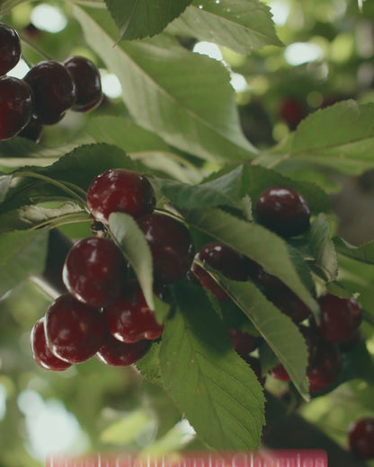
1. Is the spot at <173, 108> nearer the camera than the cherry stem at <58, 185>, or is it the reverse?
The nearer one is the cherry stem at <58, 185>.
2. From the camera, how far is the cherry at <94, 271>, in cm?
Looks like 25.8 centimetres.
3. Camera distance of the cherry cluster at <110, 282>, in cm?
26.1 centimetres.
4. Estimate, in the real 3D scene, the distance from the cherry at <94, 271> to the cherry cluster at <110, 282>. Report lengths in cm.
I get 0.7 centimetres.
